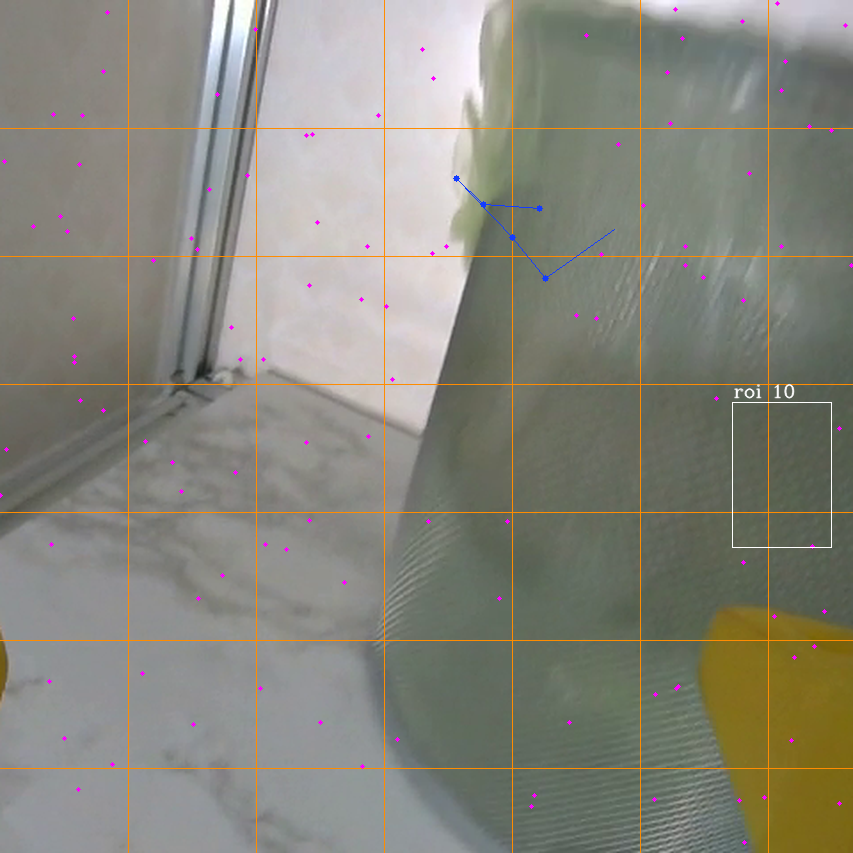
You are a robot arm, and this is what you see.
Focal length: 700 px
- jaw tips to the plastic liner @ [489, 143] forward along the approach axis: 18.3cm
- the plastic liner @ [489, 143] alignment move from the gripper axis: 4.5cm to the right; 4.0cm up
